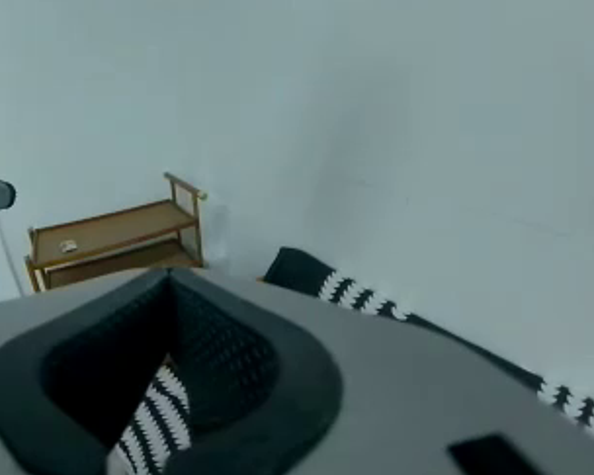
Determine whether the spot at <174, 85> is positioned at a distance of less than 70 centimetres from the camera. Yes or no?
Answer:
no
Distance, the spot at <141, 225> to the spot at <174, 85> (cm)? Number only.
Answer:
68.2
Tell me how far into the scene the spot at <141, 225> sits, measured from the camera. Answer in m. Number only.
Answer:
1.084
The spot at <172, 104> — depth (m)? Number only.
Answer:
1.199
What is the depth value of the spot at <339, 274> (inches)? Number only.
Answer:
35.3
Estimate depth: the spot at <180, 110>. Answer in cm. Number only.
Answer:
121.6
